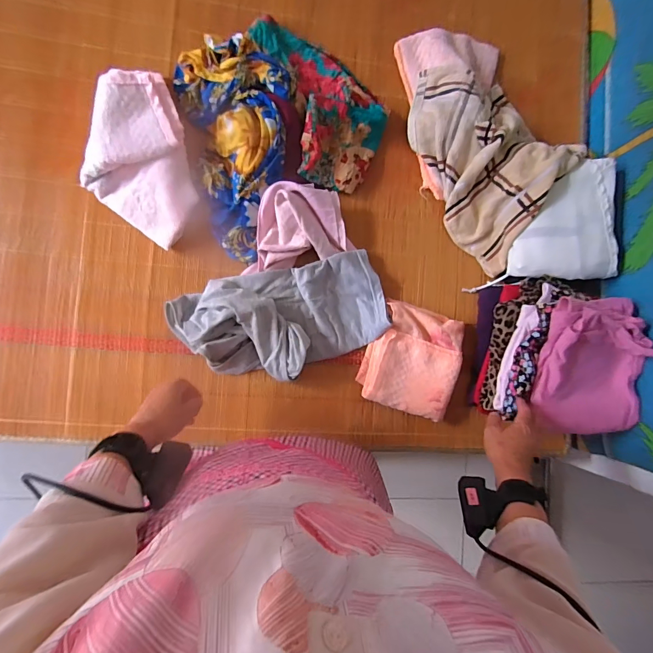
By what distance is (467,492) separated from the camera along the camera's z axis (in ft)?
1.65

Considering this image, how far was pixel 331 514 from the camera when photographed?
273 mm

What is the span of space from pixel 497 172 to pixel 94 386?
81.3 centimetres

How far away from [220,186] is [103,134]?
196 millimetres

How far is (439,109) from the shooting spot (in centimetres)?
69.0

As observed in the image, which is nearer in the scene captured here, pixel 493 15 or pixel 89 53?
pixel 89 53

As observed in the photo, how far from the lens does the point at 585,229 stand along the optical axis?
2.193 ft

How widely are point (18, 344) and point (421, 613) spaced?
28.52 inches

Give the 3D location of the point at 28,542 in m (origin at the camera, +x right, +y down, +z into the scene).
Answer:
(-0.211, 0.153, 0.272)

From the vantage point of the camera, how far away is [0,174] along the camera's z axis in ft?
2.17

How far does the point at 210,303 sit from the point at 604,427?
27.54 inches

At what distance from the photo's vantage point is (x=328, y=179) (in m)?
0.70

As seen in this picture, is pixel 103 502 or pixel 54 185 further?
pixel 54 185

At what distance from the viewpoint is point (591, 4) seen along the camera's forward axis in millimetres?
802

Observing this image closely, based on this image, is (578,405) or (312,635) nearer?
(312,635)

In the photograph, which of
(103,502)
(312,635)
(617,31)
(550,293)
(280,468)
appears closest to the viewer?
(312,635)

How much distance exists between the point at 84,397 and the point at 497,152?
0.86 meters

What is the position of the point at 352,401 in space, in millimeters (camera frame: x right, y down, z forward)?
(48, 140, 716)

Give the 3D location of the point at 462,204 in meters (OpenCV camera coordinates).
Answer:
(0.259, -0.233, 0.733)

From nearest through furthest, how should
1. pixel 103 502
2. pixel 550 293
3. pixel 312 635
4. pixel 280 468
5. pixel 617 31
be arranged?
pixel 312 635
pixel 103 502
pixel 280 468
pixel 550 293
pixel 617 31

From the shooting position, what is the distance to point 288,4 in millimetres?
744

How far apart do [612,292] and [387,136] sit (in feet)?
1.68

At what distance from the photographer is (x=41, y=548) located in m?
0.27
